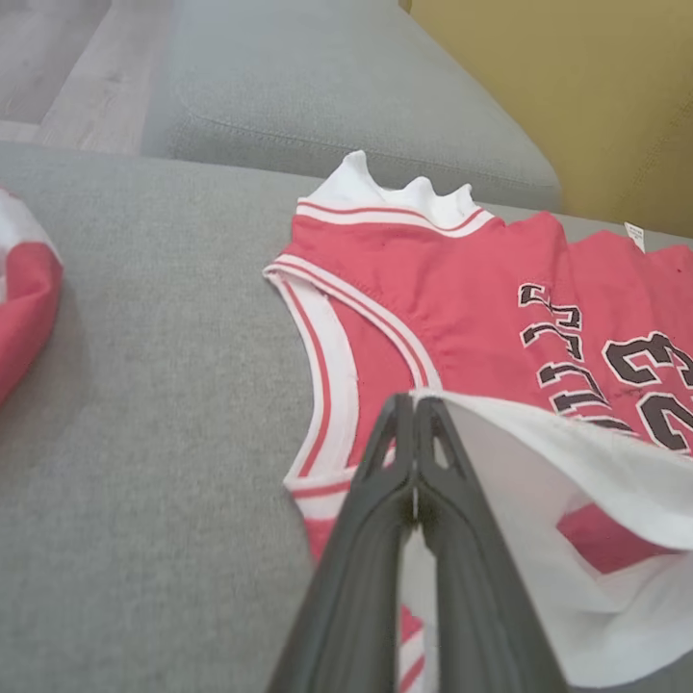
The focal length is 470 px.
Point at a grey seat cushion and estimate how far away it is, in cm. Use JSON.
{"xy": [302, 80], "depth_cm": 57.1}
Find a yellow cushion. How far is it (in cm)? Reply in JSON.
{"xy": [675, 97], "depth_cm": 59.1}
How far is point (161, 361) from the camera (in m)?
0.21
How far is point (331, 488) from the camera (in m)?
0.19
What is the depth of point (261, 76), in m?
0.55
